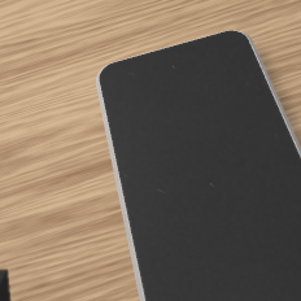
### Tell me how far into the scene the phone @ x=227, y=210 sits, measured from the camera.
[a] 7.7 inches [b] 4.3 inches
a

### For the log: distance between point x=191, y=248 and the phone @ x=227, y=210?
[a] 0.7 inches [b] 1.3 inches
a

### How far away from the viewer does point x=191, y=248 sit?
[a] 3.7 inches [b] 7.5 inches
b

